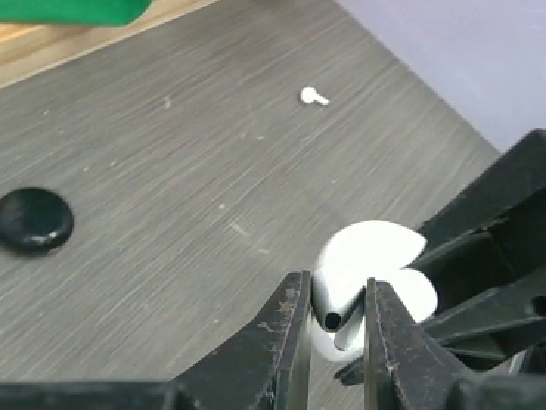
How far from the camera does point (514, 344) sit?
0.772ft

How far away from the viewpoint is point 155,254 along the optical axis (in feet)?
1.441

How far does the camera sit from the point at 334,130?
0.603 metres

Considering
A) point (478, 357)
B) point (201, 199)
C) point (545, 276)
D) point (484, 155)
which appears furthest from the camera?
point (484, 155)

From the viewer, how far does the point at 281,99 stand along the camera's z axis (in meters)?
0.595

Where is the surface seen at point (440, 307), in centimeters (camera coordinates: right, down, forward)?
(7.9, 4.8, 26.5)

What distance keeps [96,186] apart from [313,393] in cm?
22.4

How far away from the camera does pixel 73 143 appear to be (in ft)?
1.526

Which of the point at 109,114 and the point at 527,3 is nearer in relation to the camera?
the point at 109,114

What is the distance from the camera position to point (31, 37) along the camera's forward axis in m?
0.450

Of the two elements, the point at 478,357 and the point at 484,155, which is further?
the point at 484,155

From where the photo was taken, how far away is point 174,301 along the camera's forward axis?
42.3 centimetres

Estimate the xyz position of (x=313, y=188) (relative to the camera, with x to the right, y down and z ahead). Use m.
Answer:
(0.039, -0.016, 0.544)

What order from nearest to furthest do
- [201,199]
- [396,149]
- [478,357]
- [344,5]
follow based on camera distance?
[478,357], [201,199], [396,149], [344,5]

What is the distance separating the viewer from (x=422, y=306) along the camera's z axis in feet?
0.676

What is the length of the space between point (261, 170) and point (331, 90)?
164mm

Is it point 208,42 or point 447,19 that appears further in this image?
point 447,19

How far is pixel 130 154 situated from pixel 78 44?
0.105 metres

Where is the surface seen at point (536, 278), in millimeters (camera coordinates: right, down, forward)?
(102, 28, 213)

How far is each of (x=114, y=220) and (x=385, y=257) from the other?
0.286 meters

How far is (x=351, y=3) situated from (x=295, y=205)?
1.196 feet

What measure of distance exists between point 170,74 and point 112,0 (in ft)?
0.307

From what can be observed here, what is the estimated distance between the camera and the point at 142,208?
457 millimetres
